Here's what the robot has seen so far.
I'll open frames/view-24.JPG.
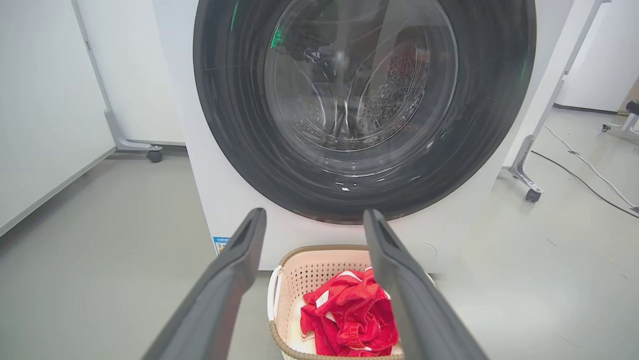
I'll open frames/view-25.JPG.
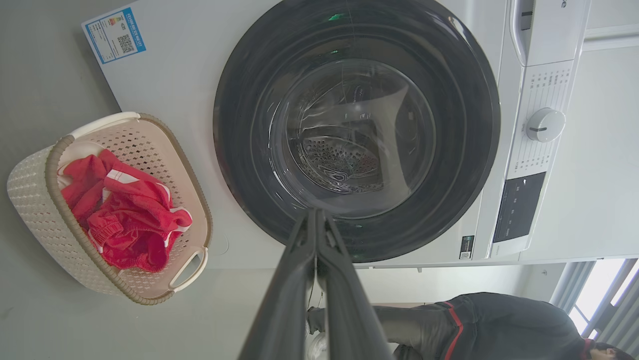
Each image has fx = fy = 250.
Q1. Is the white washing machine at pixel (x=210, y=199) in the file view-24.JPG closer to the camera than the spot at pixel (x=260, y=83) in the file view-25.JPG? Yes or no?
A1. No

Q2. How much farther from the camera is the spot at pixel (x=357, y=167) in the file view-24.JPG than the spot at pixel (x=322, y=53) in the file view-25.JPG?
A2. 8.5 centimeters

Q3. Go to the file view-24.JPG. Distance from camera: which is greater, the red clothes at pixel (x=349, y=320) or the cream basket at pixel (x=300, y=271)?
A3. The cream basket

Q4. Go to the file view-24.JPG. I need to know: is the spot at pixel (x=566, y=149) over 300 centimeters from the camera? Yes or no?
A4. No

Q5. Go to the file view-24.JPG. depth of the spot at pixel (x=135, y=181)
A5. Roughly 95.0 centimeters

